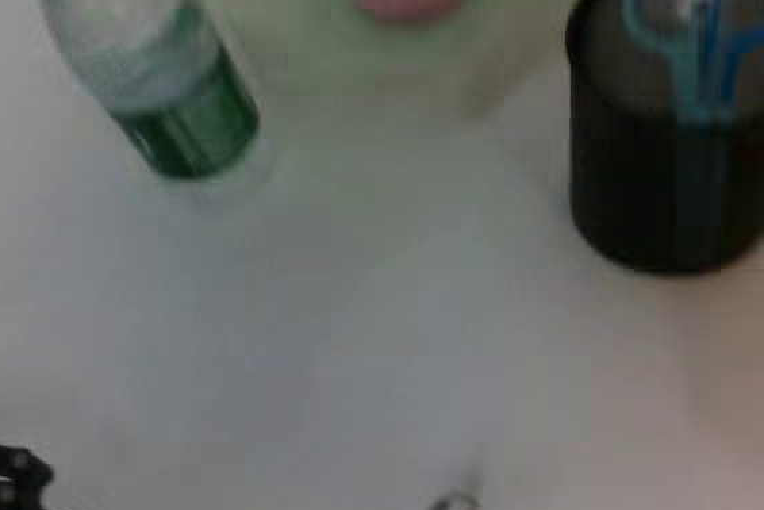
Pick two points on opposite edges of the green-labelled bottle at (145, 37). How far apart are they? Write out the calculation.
Physical span ~ 5.9 cm
Endpoints: (77, 79), (200, 5)
Span in the image = sqrt((200 - 77)**2 + (79 - 5)**2) = 144 px
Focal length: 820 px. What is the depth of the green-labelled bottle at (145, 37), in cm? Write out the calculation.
Distance = focal length * physical span / span in the image = 820 * 5.9 / 144 = 33.6 cm
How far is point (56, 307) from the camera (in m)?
0.401
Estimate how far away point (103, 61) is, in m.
0.318
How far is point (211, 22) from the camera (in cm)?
33.9
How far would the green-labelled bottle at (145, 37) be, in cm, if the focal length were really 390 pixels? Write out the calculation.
Distance = focal length * physical span / span in the image = 390 * 5.9 / 144 = 16.0 cm
